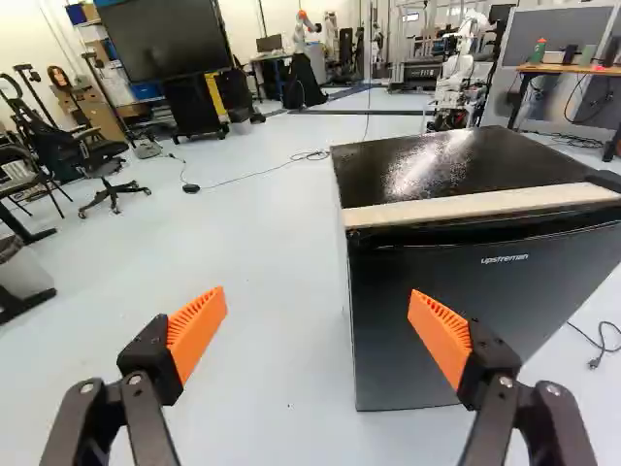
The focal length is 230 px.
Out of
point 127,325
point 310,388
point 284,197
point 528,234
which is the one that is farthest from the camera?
point 284,197

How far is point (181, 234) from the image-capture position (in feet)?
5.923

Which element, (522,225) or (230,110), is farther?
(230,110)

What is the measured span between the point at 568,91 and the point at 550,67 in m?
0.611

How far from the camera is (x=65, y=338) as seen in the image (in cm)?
116.5

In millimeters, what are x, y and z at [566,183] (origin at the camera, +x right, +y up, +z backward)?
(413, 103, -380)

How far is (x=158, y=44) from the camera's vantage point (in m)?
2.659

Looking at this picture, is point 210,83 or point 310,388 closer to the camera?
point 310,388

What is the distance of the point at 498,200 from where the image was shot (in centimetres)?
36.4

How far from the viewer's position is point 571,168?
0.414m

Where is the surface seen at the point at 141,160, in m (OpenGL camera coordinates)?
(-2.771, 1.282, -3.512)

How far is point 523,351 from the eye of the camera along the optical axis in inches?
22.40

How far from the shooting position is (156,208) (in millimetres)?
2212

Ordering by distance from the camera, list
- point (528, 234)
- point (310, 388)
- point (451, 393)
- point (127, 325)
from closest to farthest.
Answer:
point (528, 234)
point (451, 393)
point (310, 388)
point (127, 325)

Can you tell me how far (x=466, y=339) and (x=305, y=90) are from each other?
577.4cm

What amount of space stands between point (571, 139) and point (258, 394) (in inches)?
153.37

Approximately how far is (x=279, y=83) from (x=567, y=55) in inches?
201.17

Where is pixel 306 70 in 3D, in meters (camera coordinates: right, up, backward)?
(-0.305, 3.534, -4.667)

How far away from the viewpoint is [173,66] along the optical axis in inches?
111.37

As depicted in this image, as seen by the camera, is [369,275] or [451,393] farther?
[451,393]

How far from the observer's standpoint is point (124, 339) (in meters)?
1.129

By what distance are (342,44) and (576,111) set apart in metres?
5.994

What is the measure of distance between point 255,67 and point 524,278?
741.8 cm
